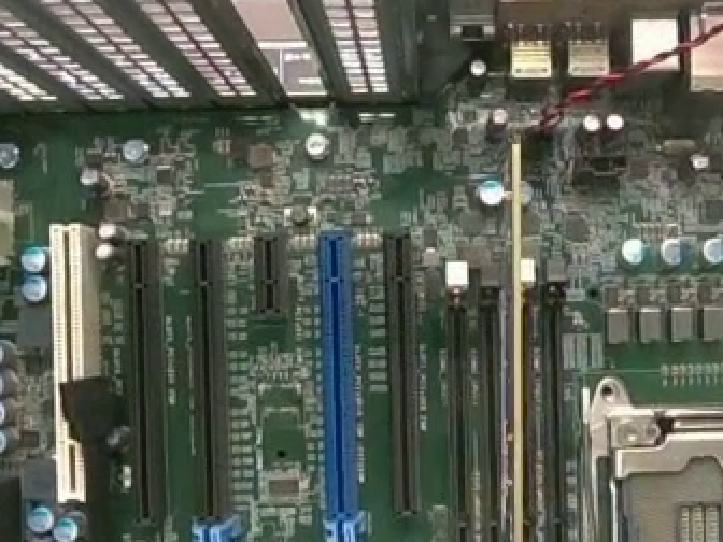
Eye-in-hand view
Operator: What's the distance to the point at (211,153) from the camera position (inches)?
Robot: 11.3
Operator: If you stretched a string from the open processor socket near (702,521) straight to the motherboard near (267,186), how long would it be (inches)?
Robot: 7.1
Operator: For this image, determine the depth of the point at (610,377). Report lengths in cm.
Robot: 27.0
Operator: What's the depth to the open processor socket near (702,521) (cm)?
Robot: 26.2
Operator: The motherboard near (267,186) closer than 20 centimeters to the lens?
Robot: no
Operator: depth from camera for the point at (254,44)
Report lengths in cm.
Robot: 22.9
